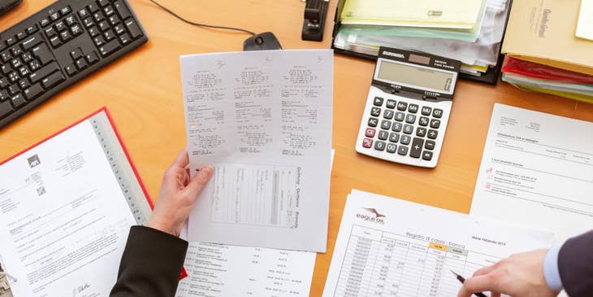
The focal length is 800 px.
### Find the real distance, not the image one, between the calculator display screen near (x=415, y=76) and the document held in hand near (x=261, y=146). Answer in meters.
0.26 m

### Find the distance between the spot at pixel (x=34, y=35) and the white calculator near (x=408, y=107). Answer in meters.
0.62 m

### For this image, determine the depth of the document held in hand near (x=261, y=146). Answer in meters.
1.21 m

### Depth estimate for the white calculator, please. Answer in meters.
1.21 m

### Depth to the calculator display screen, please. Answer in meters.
1.23 m

